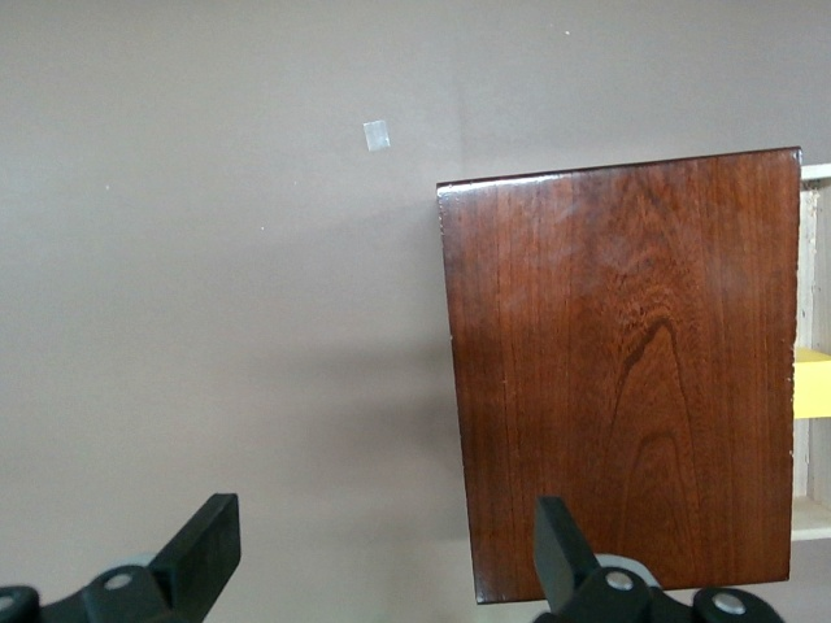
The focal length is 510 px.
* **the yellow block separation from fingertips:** 41.3 cm
